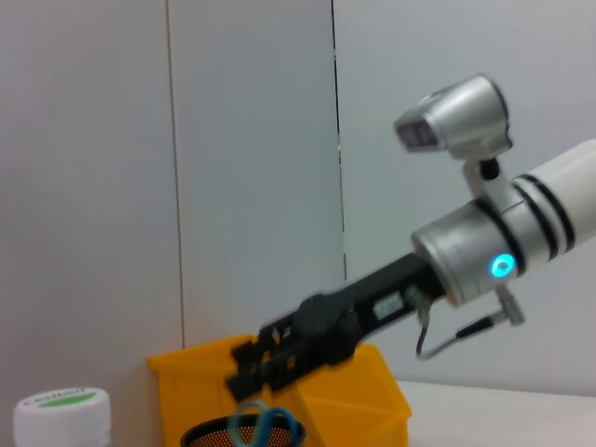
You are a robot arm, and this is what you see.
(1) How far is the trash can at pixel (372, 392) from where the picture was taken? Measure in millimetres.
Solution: 557 millimetres or so.
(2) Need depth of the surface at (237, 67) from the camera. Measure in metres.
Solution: 0.721 metres from the camera.
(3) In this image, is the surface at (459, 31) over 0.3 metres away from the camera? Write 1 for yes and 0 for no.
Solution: 1
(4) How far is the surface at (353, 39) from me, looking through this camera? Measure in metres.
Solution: I'd say 0.945 metres.
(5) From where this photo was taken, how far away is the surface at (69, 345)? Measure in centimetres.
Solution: That's 49.0 centimetres.
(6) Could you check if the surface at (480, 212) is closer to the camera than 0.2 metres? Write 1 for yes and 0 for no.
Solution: 0
